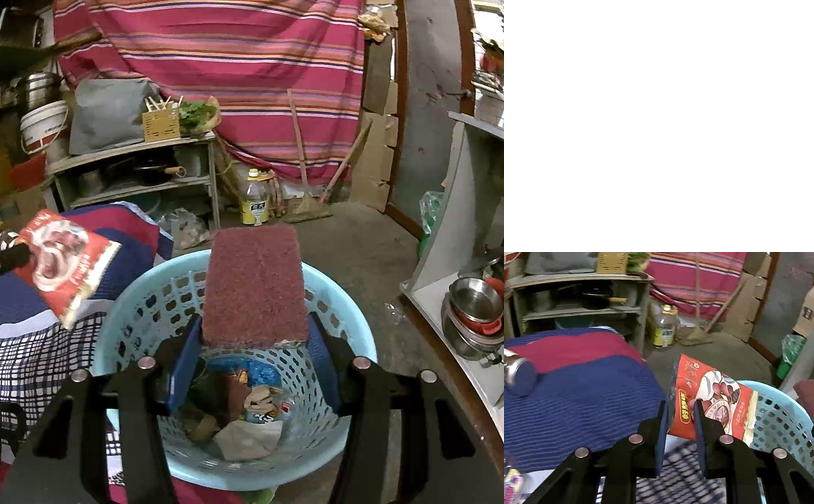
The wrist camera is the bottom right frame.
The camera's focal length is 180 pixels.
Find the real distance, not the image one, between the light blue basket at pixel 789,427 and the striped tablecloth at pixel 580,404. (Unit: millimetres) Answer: Straight line: 390 millimetres.
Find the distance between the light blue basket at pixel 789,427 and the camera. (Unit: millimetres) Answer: Maybe 286 millimetres.
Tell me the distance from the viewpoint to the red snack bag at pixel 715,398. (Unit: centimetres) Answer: Roughly 13.1 centimetres.
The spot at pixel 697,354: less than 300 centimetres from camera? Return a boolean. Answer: True
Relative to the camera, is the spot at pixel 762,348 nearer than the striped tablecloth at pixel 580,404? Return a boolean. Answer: False
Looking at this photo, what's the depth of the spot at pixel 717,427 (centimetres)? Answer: Depth: 8.8 centimetres.
